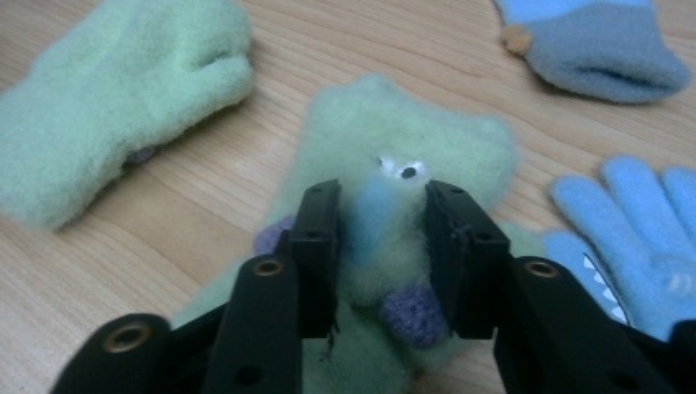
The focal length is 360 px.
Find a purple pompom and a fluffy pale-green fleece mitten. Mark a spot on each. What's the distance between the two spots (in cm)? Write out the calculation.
Purple pompom: pixel (409, 314), depth ≈ 8.0 cm
Fluffy pale-green fleece mitten: pixel (146, 69), depth ≈ 12.9 cm
Difference in the image plane ≈ 11.3 cm
Depth difference = 12.9 - 8.0 = 4.9 cm
Total distance = √(difference in the image plane² + depth difference²) = √(11.3² + 4.9²) = 12.3 cm
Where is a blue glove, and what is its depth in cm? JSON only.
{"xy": [631, 265], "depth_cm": 10.5}
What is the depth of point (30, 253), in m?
0.113
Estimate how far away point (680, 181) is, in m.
0.124
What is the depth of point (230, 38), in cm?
13.9
